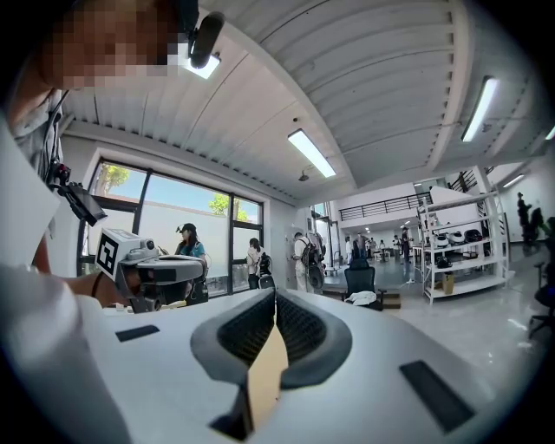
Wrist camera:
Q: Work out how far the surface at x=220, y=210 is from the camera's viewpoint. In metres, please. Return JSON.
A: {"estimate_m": 2.667}
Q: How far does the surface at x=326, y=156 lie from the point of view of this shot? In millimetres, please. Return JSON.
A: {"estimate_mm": 2106}
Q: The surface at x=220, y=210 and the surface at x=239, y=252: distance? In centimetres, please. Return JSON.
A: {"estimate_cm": 101.5}
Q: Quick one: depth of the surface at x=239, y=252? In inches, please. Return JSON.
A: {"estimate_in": 110.7}
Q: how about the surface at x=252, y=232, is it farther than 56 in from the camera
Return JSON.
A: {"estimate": true}
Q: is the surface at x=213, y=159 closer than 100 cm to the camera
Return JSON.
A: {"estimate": false}
